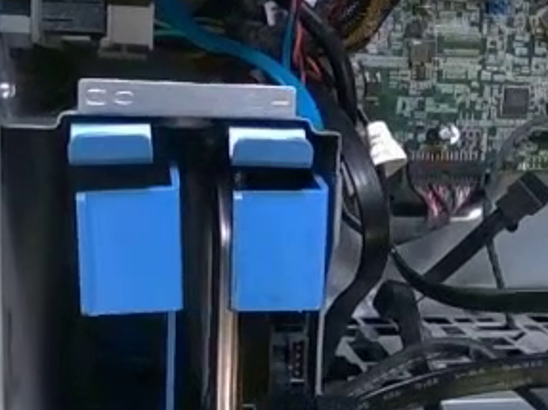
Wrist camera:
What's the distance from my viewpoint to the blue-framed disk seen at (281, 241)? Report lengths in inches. 6.2 in
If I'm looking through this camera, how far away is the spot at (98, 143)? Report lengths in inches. 5.7 in
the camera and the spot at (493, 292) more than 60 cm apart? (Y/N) N
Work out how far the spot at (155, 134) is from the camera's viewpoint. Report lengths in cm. 15.6 cm
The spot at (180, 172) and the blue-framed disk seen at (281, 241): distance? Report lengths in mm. 26 mm
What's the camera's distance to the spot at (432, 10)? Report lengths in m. 0.292 m
